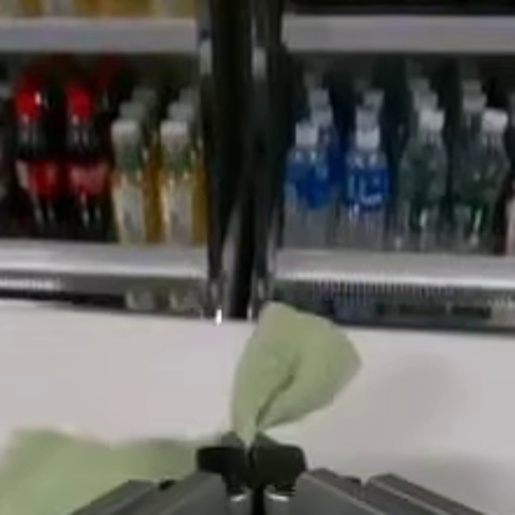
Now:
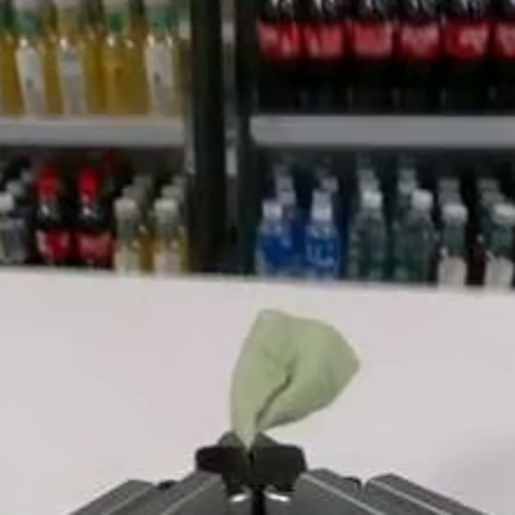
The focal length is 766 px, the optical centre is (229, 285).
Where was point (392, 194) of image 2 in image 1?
[455, 113]
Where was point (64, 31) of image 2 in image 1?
out of view
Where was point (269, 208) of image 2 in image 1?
[302, 132]
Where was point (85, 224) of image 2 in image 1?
[75, 152]
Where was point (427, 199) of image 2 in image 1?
[501, 120]
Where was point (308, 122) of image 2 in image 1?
[357, 22]
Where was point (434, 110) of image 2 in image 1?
out of view
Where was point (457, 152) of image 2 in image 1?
out of view
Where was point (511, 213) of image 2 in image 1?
out of view
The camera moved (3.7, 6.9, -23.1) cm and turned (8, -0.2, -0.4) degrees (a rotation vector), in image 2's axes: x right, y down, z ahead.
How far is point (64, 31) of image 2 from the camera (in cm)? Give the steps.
In image 1: out of view, so can't triangulate
Estimated depth ≈ 123.0 cm
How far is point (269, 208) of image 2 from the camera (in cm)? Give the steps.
In image 1: (302, 132)
Lens distortion: small
Corrected for the turn = (302, 132) rotated by (-8, 0.2, 0.4) degrees = (304, 241)
Parallax in x = 304 − 269 = 35 px
Pixels from centre = 304 − 229 = 75 px
Depth = (focal length × move right − pixels from centre × move ahead) / parallax = (766 × 3.7 − 75 × (-23.1)) / 35 = (2834.2 − (-1732.5)) / 35 = 4566.7 / 35 = 130.5 cm
